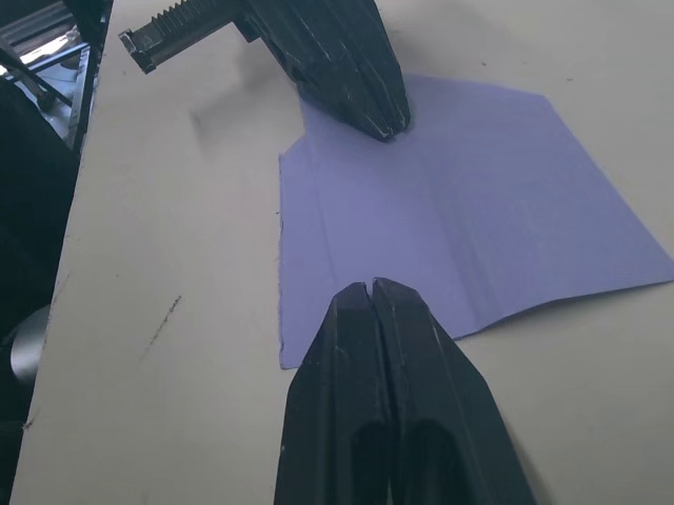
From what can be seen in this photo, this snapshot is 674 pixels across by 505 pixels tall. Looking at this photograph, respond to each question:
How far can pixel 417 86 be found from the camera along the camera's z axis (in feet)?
0.47

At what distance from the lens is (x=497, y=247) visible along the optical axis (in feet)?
0.34

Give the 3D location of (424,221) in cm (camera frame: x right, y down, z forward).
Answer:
(2.4, -0.8, 11.2)

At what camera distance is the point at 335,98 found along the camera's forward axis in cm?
13.1

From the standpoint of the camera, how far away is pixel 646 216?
0.331 ft

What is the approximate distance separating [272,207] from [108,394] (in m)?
0.07

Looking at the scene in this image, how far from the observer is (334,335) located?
0.07 meters

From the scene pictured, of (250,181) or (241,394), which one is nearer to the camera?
(241,394)

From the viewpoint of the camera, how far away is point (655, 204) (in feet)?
0.33

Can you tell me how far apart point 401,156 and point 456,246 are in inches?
1.45

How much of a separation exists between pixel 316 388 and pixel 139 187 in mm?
119

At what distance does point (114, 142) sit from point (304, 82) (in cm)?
9.1

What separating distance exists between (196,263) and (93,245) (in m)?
0.04

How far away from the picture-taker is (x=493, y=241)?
0.343 ft

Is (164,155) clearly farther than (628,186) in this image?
Yes

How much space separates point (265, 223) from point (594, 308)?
8.8cm

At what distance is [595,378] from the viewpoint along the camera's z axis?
8.6 cm

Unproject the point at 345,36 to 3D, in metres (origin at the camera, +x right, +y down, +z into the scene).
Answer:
(0.002, -0.066, 0.126)

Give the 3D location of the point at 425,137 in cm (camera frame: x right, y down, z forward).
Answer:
(2.8, -3.6, 13.0)

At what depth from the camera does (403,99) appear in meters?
0.13
